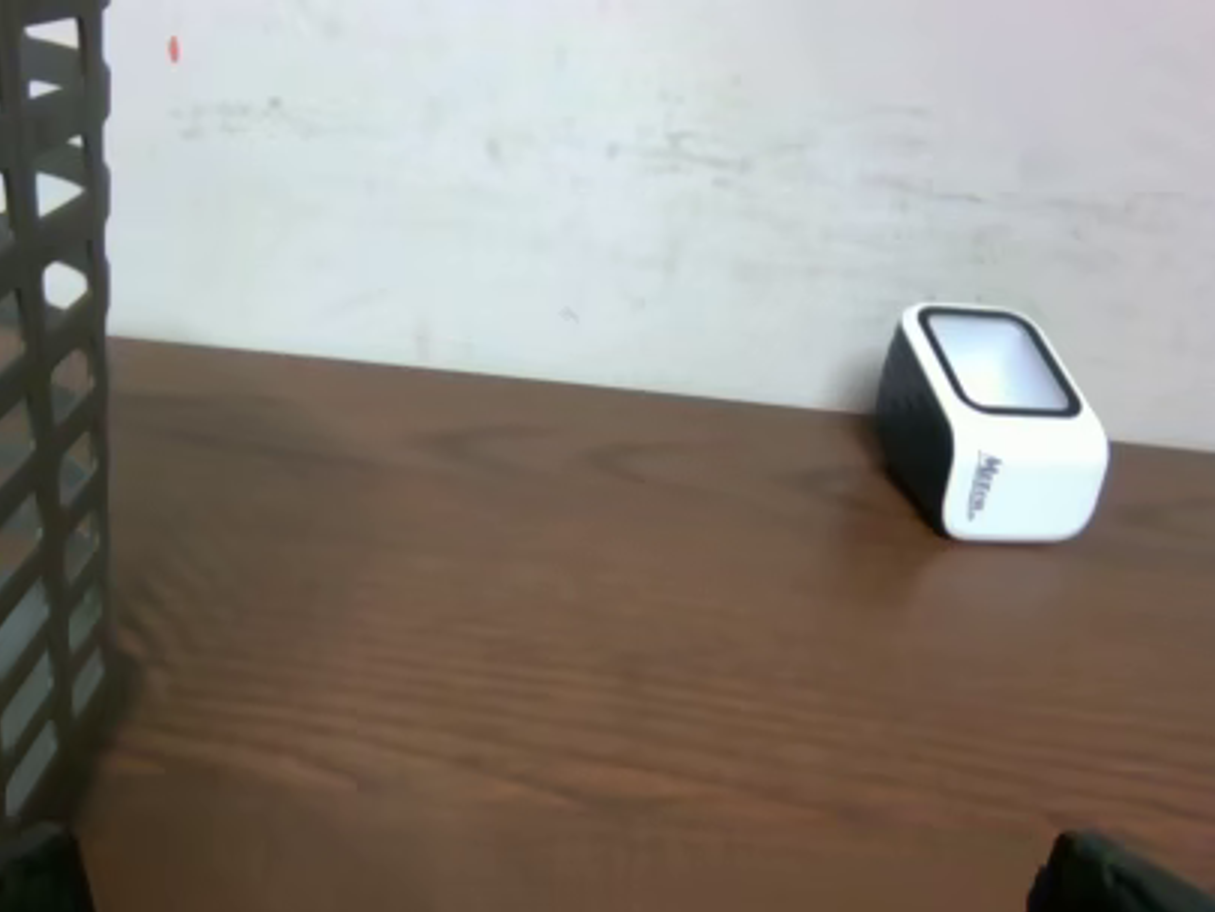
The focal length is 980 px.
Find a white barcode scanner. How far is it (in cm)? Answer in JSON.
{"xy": [991, 436], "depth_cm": 47.3}
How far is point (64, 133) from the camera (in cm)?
20.7
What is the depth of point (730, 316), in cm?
59.9
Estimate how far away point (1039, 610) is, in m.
0.458
